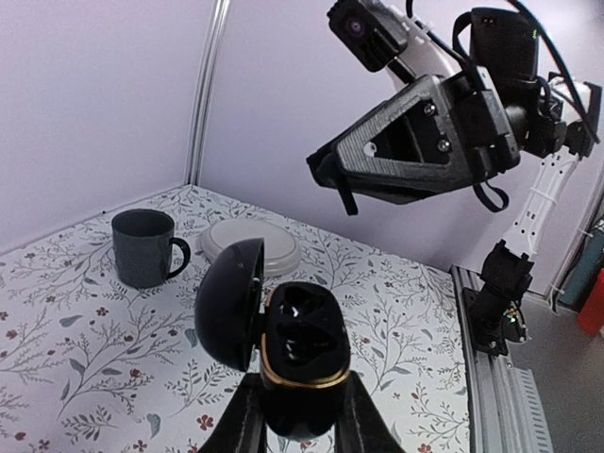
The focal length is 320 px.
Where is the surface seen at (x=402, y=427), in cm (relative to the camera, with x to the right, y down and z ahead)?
(11.3, 22.4, 29.1)

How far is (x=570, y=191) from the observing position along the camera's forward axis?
1.829 ft

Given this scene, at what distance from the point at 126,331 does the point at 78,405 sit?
0.387ft

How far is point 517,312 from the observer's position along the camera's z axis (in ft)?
1.740

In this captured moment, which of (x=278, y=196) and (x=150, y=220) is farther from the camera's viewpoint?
(x=278, y=196)

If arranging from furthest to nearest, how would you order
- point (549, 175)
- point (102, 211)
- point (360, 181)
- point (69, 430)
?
point (102, 211)
point (549, 175)
point (69, 430)
point (360, 181)

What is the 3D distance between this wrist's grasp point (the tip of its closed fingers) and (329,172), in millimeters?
95

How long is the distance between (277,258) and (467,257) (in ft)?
1.547

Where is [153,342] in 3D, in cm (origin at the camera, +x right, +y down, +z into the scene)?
(-17.1, 14.0, 33.3)

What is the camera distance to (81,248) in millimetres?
452

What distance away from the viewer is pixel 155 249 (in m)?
0.392

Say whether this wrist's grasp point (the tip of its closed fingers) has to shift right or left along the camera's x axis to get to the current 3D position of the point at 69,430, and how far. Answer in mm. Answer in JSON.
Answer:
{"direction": "left", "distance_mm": 208}

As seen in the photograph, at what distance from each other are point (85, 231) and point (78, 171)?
0.397ft

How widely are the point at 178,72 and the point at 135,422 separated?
72.8cm

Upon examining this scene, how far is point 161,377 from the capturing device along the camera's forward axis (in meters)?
0.290

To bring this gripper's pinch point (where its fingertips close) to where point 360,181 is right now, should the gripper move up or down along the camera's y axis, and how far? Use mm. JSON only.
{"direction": "up", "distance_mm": 71}

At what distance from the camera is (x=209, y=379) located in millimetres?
307

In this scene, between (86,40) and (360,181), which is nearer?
(360,181)

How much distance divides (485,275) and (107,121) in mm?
760

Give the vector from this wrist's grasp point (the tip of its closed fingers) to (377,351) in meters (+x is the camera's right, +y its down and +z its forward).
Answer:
(0.105, 0.123, 0.310)

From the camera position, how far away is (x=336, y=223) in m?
0.781

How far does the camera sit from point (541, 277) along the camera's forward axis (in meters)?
0.639

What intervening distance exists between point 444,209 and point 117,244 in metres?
0.656

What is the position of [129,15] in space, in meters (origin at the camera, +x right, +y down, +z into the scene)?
(-0.332, -0.405, 0.481)

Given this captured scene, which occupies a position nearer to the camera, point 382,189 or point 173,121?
point 382,189

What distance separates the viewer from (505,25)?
16.9 centimetres

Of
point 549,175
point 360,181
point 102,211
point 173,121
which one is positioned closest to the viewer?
point 360,181
